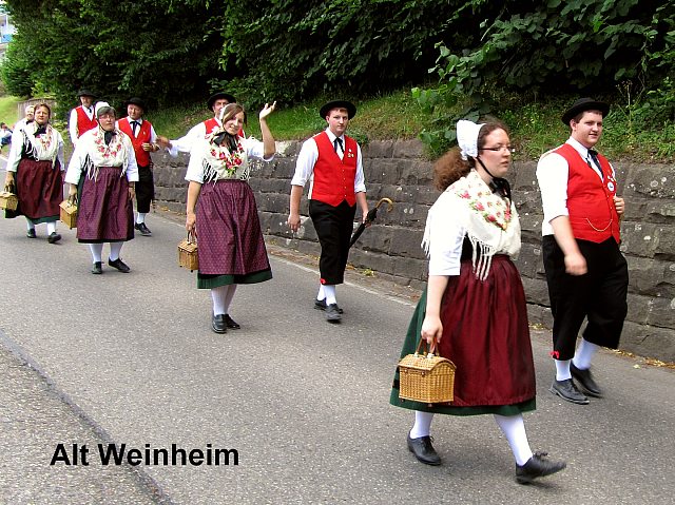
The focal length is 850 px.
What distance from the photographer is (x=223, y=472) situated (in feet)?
13.7

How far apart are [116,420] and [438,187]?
224cm

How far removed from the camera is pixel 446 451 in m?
4.61

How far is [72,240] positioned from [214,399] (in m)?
7.27

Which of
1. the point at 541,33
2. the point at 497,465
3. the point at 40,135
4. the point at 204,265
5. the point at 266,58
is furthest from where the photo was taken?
the point at 266,58

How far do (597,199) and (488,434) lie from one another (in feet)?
5.46

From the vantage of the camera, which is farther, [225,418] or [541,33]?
[541,33]

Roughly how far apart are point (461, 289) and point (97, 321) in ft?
13.0

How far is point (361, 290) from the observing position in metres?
9.19

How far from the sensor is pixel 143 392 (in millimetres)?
5328

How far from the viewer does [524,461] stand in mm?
4129

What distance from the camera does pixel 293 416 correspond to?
5.02 meters

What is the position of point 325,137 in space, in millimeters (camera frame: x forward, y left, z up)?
(7758, 111, 1054)

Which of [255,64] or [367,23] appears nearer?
[367,23]

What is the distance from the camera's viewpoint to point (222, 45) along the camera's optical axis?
1748 cm

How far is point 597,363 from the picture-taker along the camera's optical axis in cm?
665

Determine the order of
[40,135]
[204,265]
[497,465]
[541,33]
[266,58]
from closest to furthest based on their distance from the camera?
[497,465], [204,265], [541,33], [40,135], [266,58]

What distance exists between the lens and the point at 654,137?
25.1 ft

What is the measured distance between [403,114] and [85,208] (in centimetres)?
417

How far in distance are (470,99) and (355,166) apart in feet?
8.62

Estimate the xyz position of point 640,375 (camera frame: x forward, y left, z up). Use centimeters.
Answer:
(632, -226, -92)

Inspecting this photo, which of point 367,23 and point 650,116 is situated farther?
point 367,23

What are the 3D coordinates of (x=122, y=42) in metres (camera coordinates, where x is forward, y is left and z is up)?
(17.78, 4.51, 4.41)
